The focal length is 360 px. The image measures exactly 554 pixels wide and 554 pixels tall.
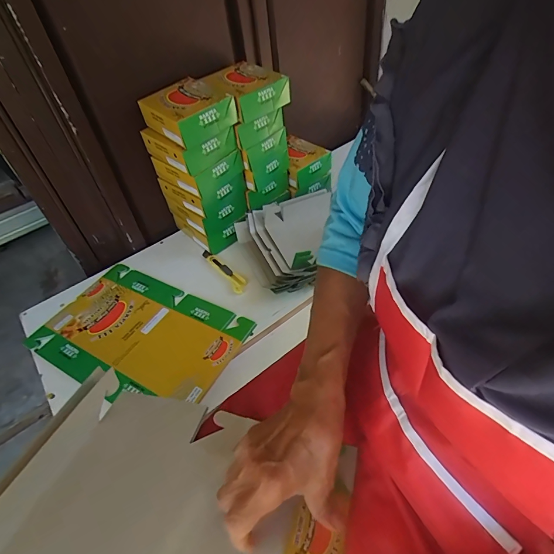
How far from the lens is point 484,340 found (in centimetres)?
19.6

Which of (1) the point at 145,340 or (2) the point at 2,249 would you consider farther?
(2) the point at 2,249

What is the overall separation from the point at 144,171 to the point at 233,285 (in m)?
0.319

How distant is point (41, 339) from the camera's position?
72.2cm

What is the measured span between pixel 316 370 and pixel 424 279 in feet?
0.495

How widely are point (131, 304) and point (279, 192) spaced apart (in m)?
0.431

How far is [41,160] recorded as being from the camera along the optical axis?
0.792 m

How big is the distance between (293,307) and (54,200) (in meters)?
0.593

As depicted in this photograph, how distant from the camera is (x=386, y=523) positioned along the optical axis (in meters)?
0.309

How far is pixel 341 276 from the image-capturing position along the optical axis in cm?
38.2

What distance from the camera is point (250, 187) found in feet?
2.690

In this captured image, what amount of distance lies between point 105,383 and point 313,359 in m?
0.254

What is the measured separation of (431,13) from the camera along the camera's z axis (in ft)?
0.741

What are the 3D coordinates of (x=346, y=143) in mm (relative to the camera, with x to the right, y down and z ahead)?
(219, -422, 1131)

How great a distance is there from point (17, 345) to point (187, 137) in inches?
40.03

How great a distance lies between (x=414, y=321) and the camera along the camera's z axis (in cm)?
23.8

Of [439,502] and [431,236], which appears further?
[439,502]

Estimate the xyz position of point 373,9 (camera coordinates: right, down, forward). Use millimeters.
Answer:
(264, -731, 979)

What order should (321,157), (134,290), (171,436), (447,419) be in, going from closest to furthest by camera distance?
1. (447,419)
2. (171,436)
3. (134,290)
4. (321,157)

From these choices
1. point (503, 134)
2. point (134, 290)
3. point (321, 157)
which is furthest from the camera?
point (321, 157)

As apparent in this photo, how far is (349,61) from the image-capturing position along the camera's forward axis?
1.019 meters

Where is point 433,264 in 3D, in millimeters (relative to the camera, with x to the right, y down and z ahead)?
(101, -8, 231)

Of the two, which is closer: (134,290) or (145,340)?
(145,340)
